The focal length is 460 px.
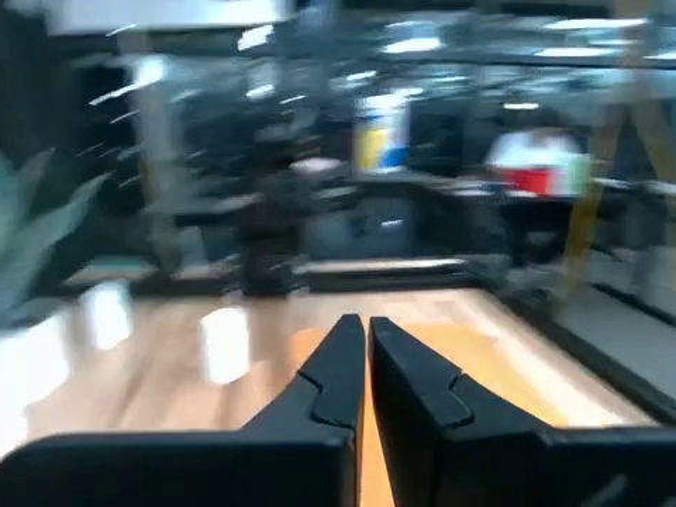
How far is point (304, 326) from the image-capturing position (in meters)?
0.646

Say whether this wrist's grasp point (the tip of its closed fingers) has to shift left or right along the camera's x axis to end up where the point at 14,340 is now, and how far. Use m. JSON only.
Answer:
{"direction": "left", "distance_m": 0.322}

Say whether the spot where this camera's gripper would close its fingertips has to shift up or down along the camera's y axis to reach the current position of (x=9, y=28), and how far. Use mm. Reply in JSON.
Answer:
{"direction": "up", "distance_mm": 334}

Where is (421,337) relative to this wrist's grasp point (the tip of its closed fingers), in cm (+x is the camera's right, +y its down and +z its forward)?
(8.1, 7.0, 37.9)

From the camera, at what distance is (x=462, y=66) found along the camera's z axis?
3.353 meters

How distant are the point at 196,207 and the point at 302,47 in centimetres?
193.0

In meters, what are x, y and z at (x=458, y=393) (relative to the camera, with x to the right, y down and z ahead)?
(0.018, 0.021, 0.068)

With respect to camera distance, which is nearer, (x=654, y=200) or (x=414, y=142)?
(x=654, y=200)

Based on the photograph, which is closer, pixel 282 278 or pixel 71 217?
pixel 71 217

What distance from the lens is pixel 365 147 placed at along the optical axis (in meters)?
1.405

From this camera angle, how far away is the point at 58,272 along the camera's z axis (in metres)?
0.749

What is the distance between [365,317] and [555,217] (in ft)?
8.348

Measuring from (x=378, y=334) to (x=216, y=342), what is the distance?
0.425 metres

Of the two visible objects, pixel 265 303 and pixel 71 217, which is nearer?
pixel 71 217

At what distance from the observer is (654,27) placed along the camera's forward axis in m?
3.474

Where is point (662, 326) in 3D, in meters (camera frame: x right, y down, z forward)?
(1.964, 0.440, 2.784)

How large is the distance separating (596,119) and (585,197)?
1323mm

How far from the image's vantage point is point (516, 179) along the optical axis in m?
2.580

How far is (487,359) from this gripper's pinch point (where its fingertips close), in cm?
37.0

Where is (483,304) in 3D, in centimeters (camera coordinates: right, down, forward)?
(23.1, 8.2, 73.1)

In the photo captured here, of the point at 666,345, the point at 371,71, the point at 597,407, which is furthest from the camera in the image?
the point at 371,71

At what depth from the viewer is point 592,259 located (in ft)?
11.711

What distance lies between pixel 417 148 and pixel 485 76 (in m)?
0.711

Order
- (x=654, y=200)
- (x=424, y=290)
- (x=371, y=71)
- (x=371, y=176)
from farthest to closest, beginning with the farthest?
(x=371, y=71), (x=654, y=200), (x=371, y=176), (x=424, y=290)

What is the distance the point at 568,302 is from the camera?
3153 millimetres

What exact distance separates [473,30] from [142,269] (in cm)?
328.3

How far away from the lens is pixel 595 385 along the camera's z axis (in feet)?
1.635
